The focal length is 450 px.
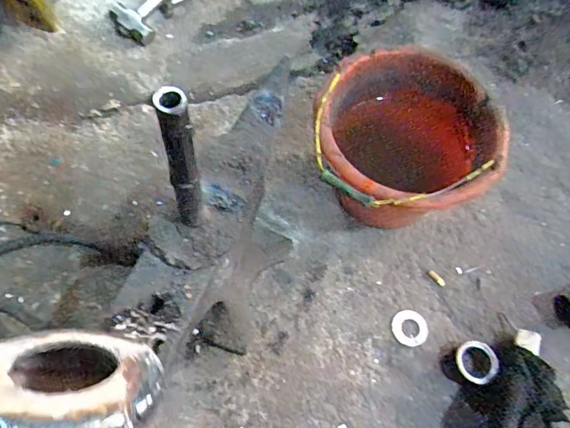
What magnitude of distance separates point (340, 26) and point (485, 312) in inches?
27.07

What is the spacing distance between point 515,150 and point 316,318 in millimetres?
577

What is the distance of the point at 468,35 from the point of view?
3.776 ft

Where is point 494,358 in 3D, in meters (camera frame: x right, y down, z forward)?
(0.305, 0.211, 0.651)

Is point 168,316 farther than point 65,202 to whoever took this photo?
No

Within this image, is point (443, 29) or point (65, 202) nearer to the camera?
point (65, 202)

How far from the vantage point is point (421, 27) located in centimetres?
109.4

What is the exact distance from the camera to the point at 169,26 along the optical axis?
0.987 meters

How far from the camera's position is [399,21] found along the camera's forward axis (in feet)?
3.433

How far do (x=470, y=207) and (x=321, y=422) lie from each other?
463 millimetres

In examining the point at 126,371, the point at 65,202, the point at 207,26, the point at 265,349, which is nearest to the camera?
the point at 126,371

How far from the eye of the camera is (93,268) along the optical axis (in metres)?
0.727

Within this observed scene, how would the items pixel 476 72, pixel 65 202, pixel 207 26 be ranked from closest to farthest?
pixel 65 202 → pixel 207 26 → pixel 476 72

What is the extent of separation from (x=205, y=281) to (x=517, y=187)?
26.19 inches

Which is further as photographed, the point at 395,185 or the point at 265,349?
the point at 395,185

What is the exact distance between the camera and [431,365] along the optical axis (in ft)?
2.226

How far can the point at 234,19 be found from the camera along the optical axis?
101.2 centimetres

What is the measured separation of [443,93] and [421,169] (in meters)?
0.126

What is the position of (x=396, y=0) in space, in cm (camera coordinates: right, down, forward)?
(27.0, -51.6, 108.1)

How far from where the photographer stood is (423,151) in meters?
0.748

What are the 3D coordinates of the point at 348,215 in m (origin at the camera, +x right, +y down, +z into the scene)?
(0.112, 0.003, 0.791)

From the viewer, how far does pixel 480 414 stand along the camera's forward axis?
2.054ft

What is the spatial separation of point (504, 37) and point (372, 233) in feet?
2.198
